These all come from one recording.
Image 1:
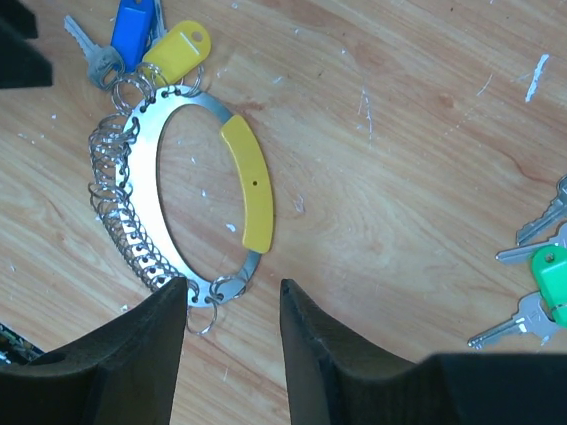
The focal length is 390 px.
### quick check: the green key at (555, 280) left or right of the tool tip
right

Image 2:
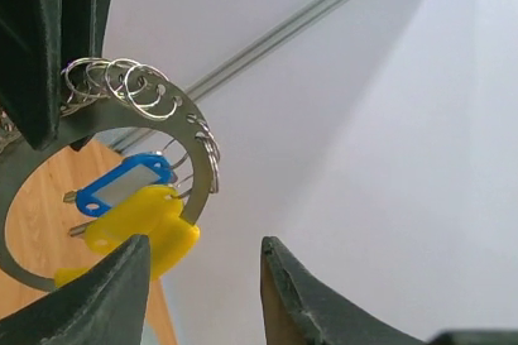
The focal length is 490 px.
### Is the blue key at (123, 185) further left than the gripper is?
Yes.

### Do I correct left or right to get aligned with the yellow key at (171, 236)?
left

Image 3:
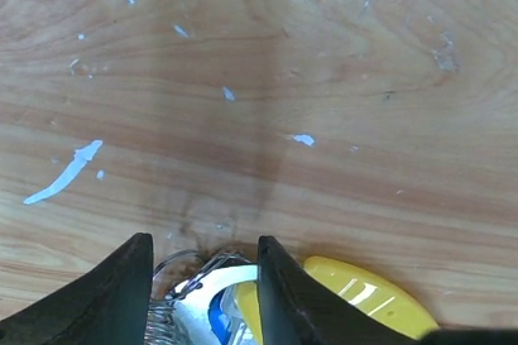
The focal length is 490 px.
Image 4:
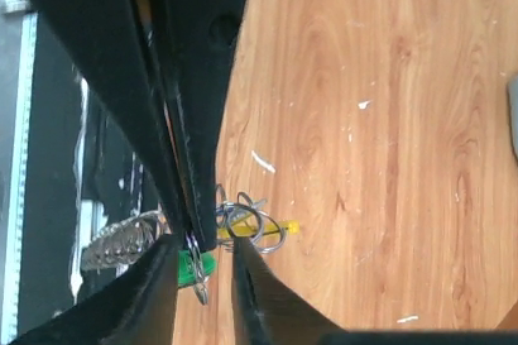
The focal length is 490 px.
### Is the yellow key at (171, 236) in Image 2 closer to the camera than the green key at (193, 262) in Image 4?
No.

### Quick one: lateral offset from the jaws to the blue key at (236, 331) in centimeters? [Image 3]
1.1 to the right

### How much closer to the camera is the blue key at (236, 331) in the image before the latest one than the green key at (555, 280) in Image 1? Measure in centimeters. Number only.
3.4

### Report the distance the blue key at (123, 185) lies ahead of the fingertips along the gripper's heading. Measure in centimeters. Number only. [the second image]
4.5

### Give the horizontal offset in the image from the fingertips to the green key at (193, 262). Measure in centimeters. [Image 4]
0.4 to the left

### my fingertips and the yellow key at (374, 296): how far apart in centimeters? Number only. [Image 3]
6.6

